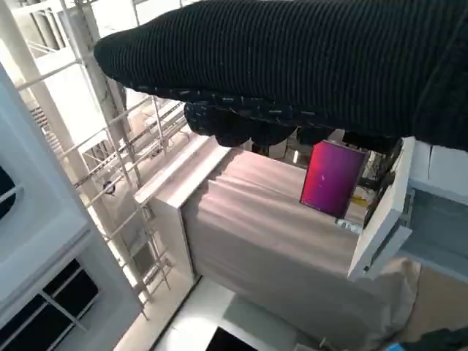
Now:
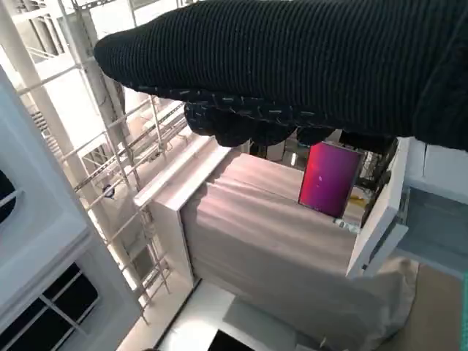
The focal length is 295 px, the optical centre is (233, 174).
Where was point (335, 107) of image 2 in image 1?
on the gripper
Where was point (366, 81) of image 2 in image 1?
on the gripper
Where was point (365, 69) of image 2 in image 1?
on the gripper
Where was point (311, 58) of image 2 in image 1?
on the gripper
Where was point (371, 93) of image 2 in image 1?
on the gripper
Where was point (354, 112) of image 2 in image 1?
on the gripper
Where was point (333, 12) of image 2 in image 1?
on the gripper
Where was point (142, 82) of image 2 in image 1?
on the gripper
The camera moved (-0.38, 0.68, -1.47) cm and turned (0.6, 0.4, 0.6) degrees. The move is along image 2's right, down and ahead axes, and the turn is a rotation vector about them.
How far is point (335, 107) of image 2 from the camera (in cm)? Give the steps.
Match in image 1: it moves with the camera, so can't triangulate
Estimated depth ≈ 6.7 cm
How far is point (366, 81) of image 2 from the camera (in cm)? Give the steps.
Match in image 1: it moves with the camera, so can't triangulate
Estimated depth ≈ 6.2 cm
